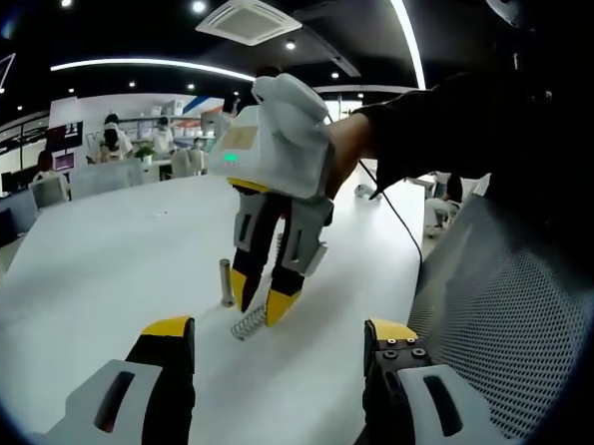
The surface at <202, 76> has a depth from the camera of 363.7 centimeters.
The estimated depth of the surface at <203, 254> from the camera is 33.0 centimeters.
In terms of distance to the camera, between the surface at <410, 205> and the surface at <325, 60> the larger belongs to the surface at <325, 60>.
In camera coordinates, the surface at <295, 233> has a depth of 17.1 centimeters.
